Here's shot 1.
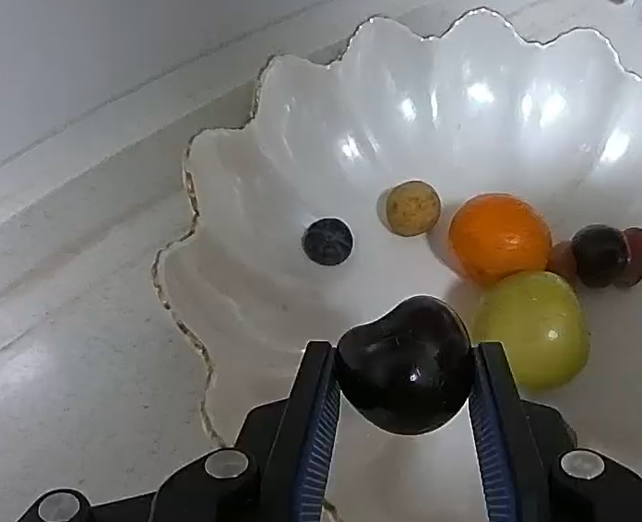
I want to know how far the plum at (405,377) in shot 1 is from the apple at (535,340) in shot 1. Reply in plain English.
The estimated distance from the apple at (535,340) in shot 1 to the plum at (405,377) in shot 1 is 102 mm.

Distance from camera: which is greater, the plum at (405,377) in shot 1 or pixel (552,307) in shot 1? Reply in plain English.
Between the plum at (405,377) in shot 1 and pixel (552,307) in shot 1, the greater distance from the camera belongs to pixel (552,307) in shot 1.

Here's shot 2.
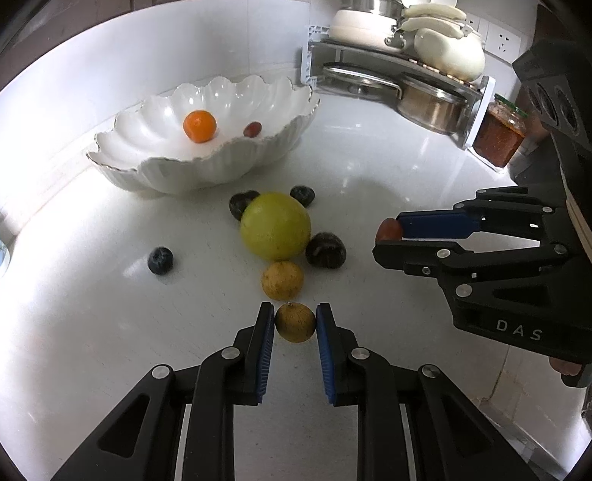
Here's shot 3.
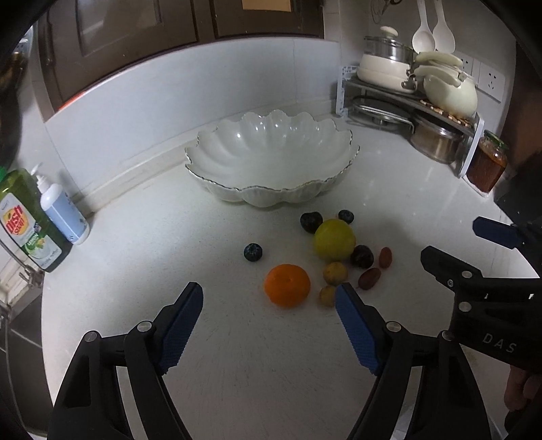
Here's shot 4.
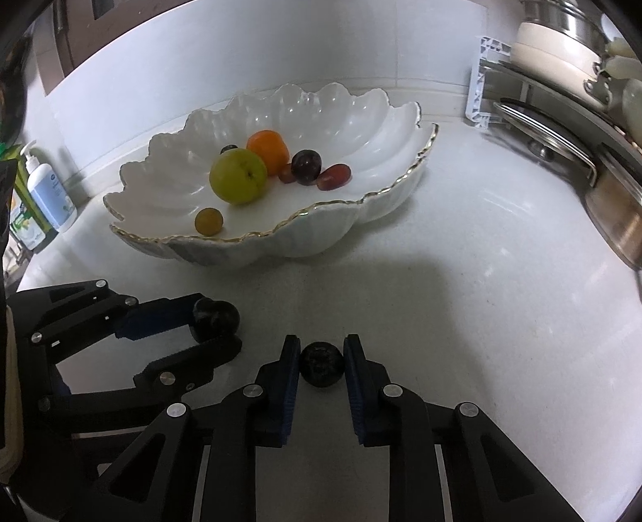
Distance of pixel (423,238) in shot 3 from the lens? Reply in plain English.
The depth of pixel (423,238) in shot 3 is 246 mm.

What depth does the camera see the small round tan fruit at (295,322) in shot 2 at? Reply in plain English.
From the lens, the small round tan fruit at (295,322) in shot 2 is about 113 mm away.

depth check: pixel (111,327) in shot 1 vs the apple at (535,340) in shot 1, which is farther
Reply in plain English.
Depth comparison of pixel (111,327) in shot 1 and the apple at (535,340) in shot 1: the farther is pixel (111,327) in shot 1.

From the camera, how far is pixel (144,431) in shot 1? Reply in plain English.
The depth at pixel (144,431) in shot 1 is 233 mm.

